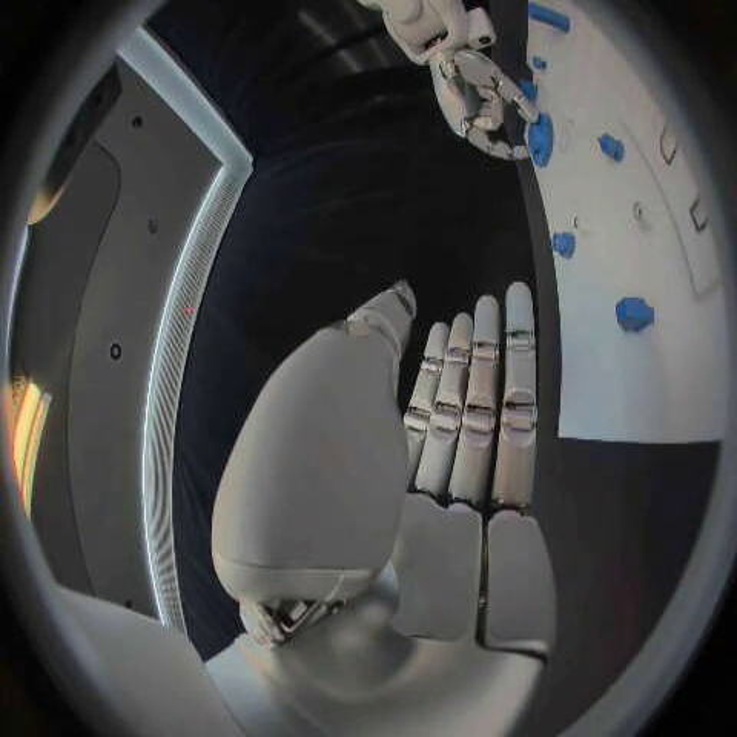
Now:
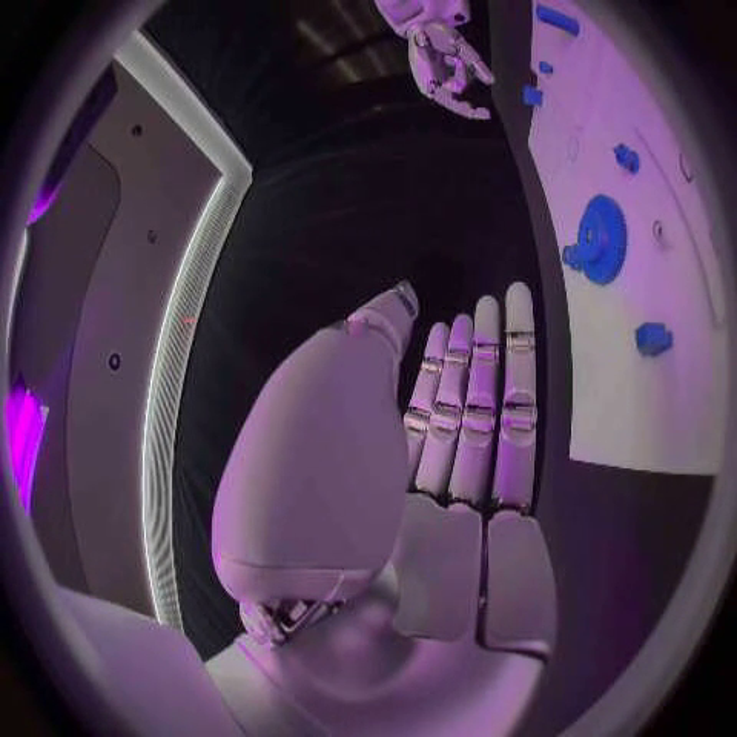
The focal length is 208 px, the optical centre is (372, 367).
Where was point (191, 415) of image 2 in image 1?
[191, 404]
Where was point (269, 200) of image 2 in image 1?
[269, 190]
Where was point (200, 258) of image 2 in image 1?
[200, 249]
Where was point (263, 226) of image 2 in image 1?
[263, 216]
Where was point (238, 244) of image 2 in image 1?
[239, 235]
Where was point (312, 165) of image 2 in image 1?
[312, 155]
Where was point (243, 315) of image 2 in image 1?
[243, 304]
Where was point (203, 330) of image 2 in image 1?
[203, 320]
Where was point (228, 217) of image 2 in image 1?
[228, 207]
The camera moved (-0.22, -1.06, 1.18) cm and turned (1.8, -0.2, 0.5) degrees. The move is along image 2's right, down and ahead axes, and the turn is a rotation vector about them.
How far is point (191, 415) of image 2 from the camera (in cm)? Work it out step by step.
In image 1: (191, 404)
Lens distortion: too large to triangulate
Depth: about 90.6 cm
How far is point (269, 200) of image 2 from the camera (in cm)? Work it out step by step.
In image 1: (269, 190)
Lens distortion: too large to triangulate
Depth: about 106.0 cm
